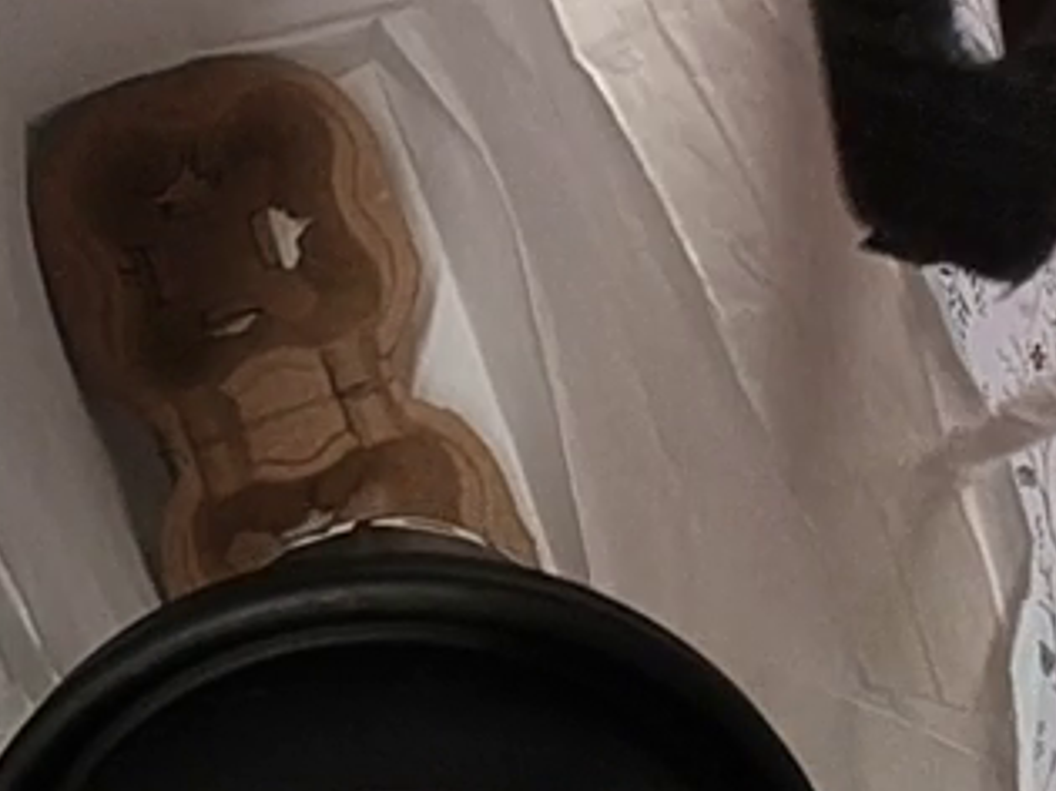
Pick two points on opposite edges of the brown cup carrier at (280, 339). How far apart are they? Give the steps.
Real size ≈ 10.1 cm
Edges: (119, 401), (417, 287)
Size in pixels = √((417 - 119)² + (401 - 287)²) = 319 px
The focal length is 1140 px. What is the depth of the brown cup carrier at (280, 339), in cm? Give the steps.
Distance from the camera = focal length × real size / size in pixels = 1140 × 10.1 / 319 = 36.1 cm
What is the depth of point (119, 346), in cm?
33.5
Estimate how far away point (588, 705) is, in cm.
9.0
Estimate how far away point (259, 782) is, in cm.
7.7
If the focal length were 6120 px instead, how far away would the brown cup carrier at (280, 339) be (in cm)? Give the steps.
Distance from the camera = focal length × real size / size in pixels = 6120 × 10.1 / 319 = 193.8 cm
